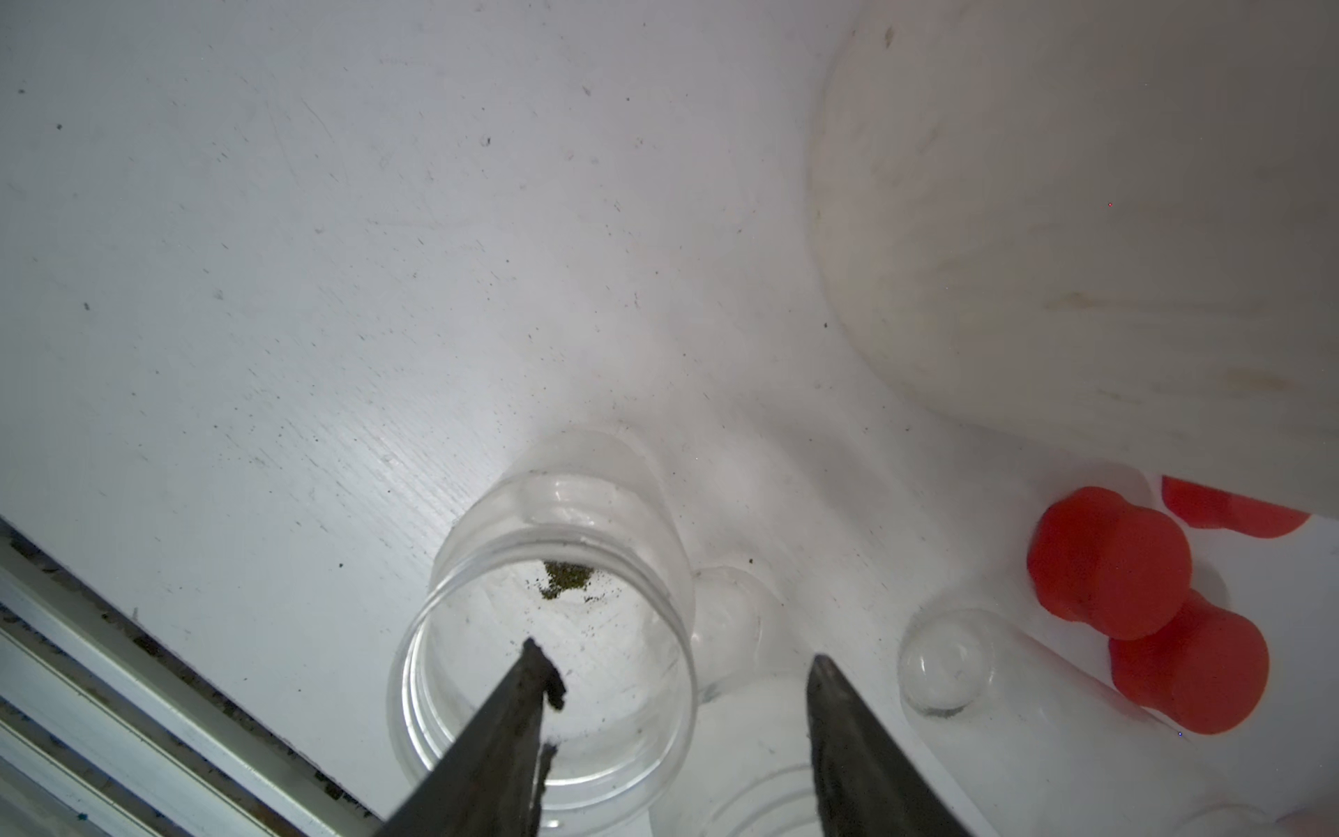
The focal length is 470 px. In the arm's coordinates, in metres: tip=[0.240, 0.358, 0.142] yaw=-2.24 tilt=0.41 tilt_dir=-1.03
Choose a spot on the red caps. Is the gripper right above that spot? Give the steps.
Red caps: pixel (1109, 562)
Going straight down, the gripper lands at: (635, 507)
Error right in the picture ≈ 0.231 m
Error up in the picture ≈ -0.026 m
Picture right, in the arm's axes = (cos(yaw), sin(yaw)) = (cos(-2.24), sin(-2.24)) = (-0.620, -0.784)
Picture up, in the arm's axes = (-sin(yaw), cos(yaw)) = (0.784, -0.620)
Move = error right · picture right + error up · picture up = 0.231 · (-0.620, -0.784) + (-0.026) · (0.784, -0.620) = (-0.164, -0.165) m
Target = tip + move = (0.240, 0.358) + (-0.164, -0.165) = (0.076, 0.193) m
Length of the move = √((-0.164)² + (-0.165)²) = 0.233 m
Lined up (within 0.02 m)? 0.233 ≥ 0.02, so no
